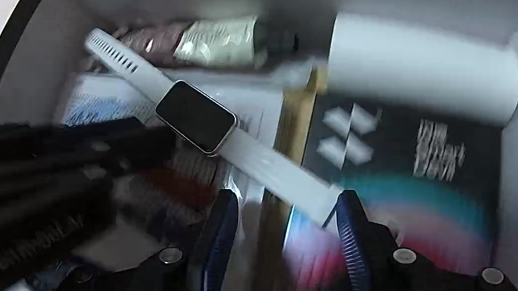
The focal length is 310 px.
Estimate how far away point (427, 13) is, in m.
0.129
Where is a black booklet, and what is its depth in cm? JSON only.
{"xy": [415, 156], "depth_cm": 13.1}
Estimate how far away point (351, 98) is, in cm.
14.3
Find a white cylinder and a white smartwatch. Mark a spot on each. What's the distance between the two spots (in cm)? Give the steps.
White cylinder: at (425, 66), depth ~ 13.1 cm
White smartwatch: at (197, 116), depth ~ 14.2 cm
Offset across the image ~ 10.9 cm
Depth offset = 14.2 - 13.1 = 1.1 cm
Total distance = sqrt(offset across the image**2 + depth offset**2) = sqrt(10.9**2 + 1.1**2) = 11.0 cm
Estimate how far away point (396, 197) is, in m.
0.127
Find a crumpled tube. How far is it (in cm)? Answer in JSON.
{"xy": [216, 47], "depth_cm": 16.2}
